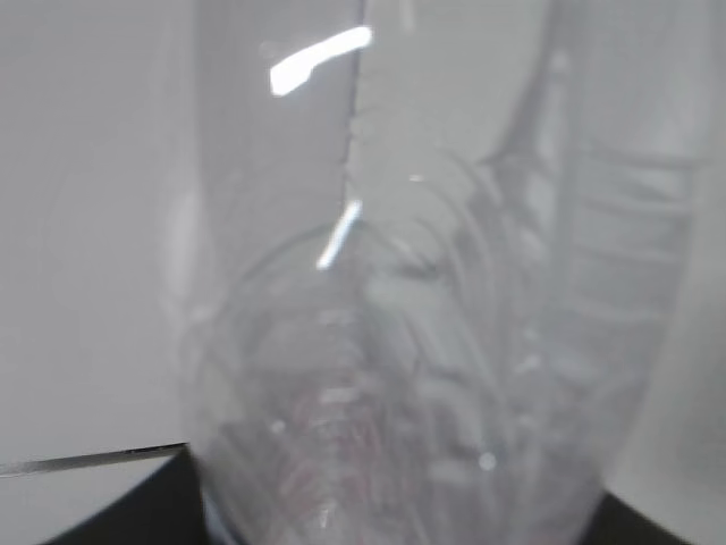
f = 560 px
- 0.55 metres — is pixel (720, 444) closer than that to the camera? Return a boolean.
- true
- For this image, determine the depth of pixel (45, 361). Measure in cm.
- 30.5 centimetres
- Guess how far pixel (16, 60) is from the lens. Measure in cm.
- 30.2 centimetres
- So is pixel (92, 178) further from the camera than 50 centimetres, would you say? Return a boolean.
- false
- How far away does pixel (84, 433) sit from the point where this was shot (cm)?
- 30.3 centimetres
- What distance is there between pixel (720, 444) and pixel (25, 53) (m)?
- 0.398 metres
